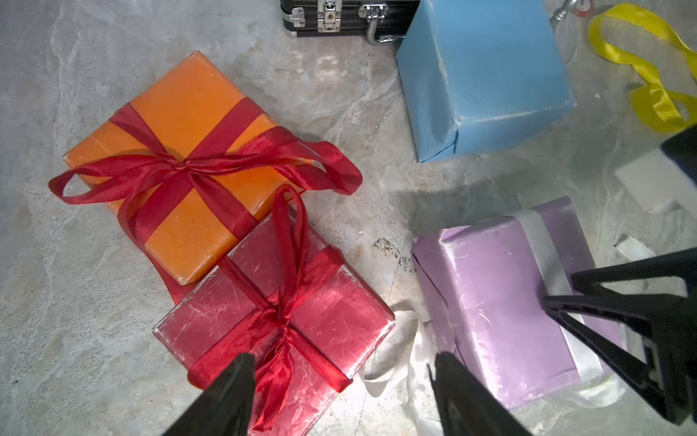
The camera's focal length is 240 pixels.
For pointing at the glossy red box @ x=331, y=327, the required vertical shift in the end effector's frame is down.
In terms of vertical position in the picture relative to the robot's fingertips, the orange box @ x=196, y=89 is further up.
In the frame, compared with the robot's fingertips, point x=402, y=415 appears lower.
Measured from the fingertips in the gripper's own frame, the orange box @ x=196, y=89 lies 12.2 centimetres to the left, 8.9 centimetres up and 16.6 centimetres forward.
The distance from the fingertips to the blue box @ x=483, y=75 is 26.1 centimetres.
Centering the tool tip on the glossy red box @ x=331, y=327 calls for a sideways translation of 1.0 centimetres to the left.
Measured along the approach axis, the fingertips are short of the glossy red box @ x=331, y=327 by 7.1 centimetres.
